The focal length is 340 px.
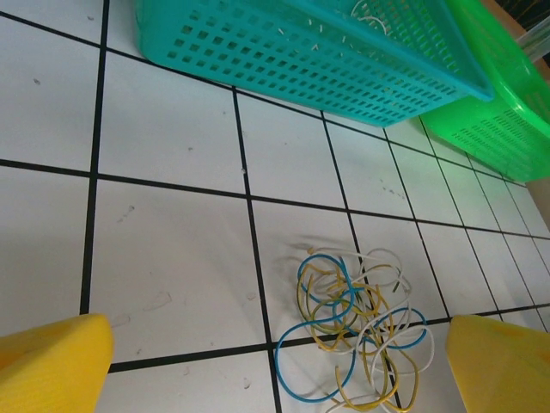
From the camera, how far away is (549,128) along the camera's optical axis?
38.0cm

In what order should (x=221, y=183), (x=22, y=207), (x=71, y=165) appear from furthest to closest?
(x=221, y=183), (x=71, y=165), (x=22, y=207)

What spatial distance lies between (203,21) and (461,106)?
12.41 inches

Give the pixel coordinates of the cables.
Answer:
(352, 336)

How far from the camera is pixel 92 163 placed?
0.624ft

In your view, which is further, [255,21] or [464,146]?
[464,146]

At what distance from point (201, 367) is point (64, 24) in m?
0.23

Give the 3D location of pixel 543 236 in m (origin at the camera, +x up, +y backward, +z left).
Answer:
(-0.045, -0.547, -0.439)

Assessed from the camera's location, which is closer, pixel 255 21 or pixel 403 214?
pixel 255 21

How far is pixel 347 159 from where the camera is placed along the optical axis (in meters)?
0.33

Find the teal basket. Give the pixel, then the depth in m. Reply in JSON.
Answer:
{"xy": [301, 60], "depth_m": 0.250}

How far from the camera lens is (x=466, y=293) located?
0.35m

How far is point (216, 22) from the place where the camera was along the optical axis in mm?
206

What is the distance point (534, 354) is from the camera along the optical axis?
0.07 meters

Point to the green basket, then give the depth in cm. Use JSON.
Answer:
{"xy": [490, 120], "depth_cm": 38.8}

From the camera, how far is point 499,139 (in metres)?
0.42

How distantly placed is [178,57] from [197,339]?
185 mm

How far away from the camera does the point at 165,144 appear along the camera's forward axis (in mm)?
223

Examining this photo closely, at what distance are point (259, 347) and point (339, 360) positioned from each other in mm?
62

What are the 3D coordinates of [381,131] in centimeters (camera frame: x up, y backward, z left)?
(8.9, -39.2, -12.5)
